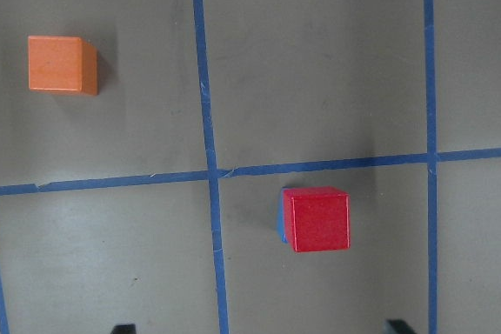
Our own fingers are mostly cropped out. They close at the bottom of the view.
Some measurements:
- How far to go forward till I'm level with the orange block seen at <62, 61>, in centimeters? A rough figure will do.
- approximately 23 cm
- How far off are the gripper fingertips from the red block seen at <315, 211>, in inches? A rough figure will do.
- approximately 8 in
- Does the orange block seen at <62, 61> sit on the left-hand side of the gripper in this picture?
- yes
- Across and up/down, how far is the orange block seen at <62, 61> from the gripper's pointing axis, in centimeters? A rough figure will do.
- left: 16 cm, then up: 15 cm
